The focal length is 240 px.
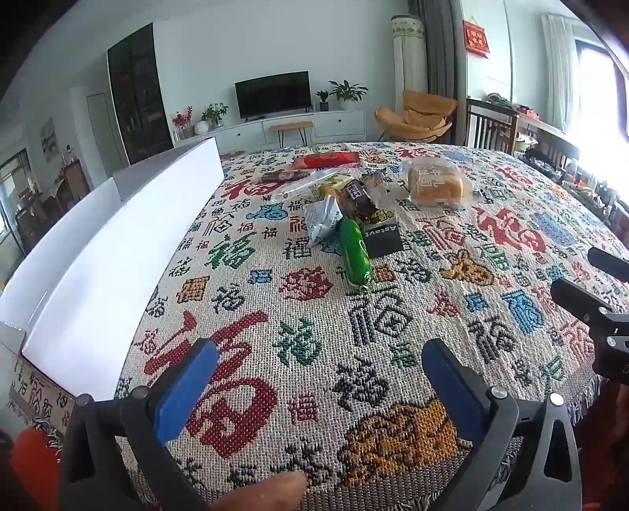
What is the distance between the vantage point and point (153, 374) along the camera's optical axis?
0.503 ft

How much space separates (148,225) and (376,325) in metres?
0.253

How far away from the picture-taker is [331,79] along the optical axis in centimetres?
218.0

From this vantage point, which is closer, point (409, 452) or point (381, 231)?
point (409, 452)

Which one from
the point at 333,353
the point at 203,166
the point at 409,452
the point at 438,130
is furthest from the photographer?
the point at 438,130

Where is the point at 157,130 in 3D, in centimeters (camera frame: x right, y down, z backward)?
(-202.9, -176.0, -217.2)

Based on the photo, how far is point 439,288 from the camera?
0.650 ft

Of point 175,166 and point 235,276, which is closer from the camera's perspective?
point 235,276

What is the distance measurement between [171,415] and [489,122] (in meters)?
2.578

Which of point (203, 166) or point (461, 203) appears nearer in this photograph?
point (461, 203)

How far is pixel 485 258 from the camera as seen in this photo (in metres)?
0.218

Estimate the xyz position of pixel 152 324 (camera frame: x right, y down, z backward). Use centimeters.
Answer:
(-16.2, 5.3, -19.3)

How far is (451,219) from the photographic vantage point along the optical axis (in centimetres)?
28.0

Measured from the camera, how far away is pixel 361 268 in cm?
20.0

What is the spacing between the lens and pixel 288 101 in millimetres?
2314

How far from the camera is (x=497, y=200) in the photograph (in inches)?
12.85

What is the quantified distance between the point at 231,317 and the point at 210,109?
10.154 feet

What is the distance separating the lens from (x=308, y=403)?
13.9cm

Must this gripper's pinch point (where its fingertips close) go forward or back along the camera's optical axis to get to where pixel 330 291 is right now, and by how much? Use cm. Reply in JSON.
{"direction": "forward", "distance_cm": 8.0}

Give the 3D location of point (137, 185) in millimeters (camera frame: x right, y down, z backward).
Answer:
(-418, -196, -422)

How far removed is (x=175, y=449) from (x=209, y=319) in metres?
0.117

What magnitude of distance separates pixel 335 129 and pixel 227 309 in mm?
2771

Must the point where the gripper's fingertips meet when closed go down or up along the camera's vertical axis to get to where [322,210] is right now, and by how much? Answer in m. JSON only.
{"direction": "up", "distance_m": 0.097}

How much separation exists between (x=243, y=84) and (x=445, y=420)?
3.156 meters

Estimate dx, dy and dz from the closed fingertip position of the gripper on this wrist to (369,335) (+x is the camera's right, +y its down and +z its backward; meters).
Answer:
(0.039, 0.014, -0.043)

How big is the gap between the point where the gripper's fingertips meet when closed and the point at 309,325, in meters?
0.056

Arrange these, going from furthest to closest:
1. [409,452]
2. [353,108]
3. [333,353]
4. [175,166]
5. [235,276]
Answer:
[353,108] > [175,166] > [235,276] > [333,353] > [409,452]
